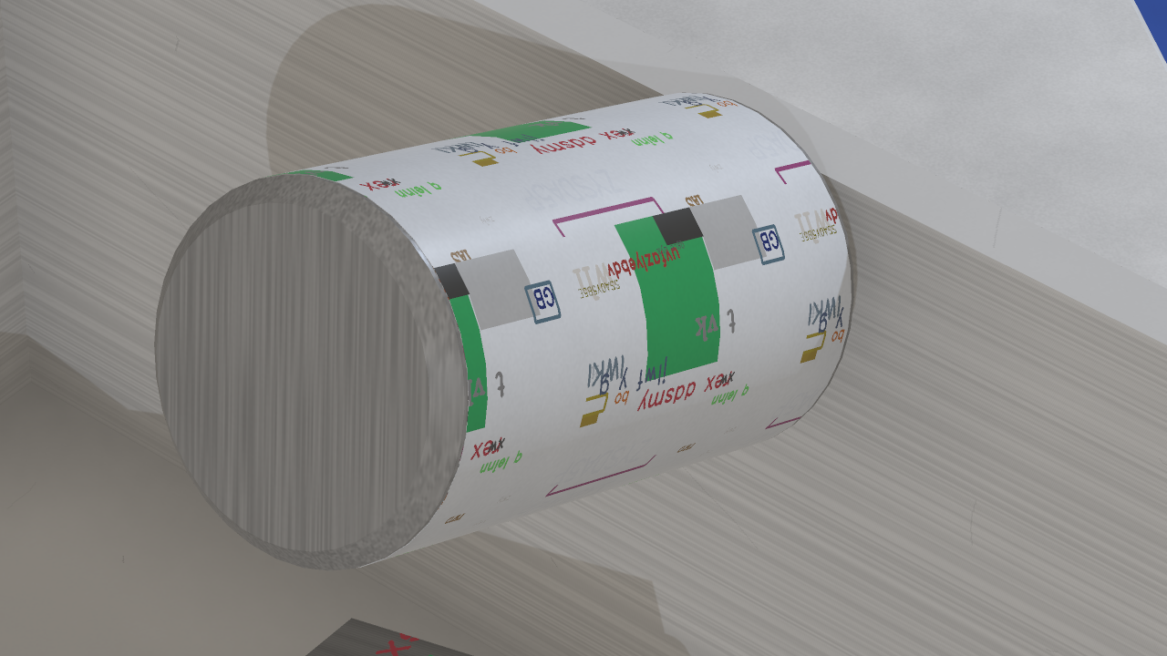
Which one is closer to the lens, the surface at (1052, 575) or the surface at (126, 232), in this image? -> the surface at (1052, 575)
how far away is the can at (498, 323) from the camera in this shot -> 79.1 cm
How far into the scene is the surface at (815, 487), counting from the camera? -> 92.7 cm
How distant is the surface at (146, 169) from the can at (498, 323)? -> 23.9 cm
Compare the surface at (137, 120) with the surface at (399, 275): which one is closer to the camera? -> the surface at (399, 275)
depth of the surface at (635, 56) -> 90.5 cm
